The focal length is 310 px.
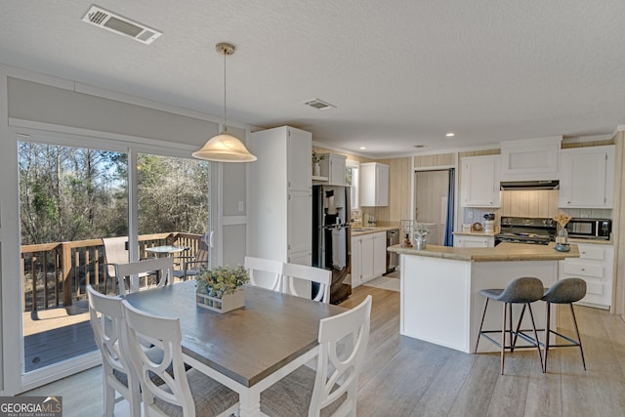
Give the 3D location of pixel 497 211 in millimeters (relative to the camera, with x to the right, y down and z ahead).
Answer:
(3259, 52, 5457)

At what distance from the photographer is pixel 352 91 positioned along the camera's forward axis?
2818mm

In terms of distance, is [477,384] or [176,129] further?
[176,129]

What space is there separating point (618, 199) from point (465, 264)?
2.80 metres

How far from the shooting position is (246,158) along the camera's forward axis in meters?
2.21

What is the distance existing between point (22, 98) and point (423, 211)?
6877 millimetres

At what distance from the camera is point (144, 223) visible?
3.14 metres

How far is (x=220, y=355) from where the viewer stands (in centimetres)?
142

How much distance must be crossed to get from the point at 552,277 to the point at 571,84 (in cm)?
181

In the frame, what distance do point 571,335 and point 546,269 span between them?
0.95 m

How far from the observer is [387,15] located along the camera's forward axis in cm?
164

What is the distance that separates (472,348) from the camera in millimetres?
2982

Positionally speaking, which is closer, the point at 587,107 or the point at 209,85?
the point at 209,85

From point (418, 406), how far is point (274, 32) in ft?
8.73

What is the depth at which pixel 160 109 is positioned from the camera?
10.5ft

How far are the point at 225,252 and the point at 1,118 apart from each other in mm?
2305

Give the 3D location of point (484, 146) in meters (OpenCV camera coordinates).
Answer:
(3.01, -1.07, 5.41)

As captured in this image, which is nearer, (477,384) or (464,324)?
(477,384)

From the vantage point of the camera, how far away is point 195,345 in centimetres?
153

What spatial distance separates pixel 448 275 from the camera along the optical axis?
10.1 feet

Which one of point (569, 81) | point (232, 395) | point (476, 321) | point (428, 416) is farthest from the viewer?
point (476, 321)

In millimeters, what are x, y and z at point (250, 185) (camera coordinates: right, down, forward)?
(-816, -308, 4078)

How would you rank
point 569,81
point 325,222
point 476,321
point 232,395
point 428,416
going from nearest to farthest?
point 232,395 < point 428,416 < point 569,81 < point 476,321 < point 325,222
